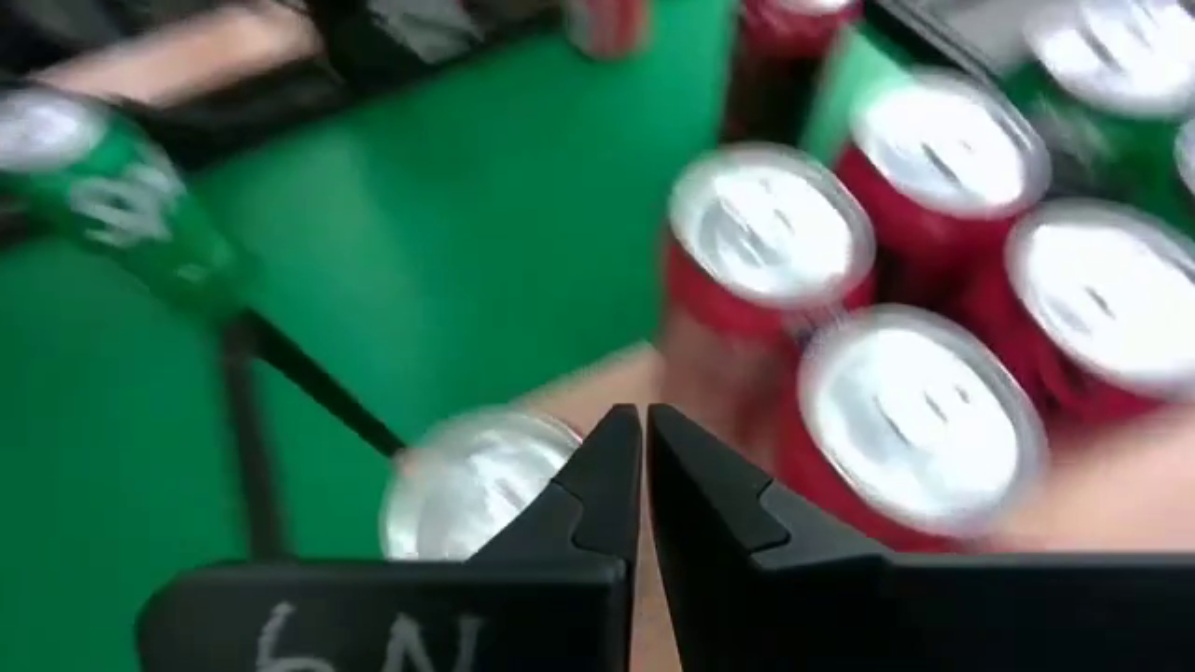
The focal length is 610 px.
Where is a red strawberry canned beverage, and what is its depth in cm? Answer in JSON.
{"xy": [594, 34], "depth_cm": 44.6}
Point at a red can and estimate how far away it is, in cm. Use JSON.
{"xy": [1076, 307], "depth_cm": 16.2}
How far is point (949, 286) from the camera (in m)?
0.196
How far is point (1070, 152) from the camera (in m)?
0.203
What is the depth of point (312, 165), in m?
0.435
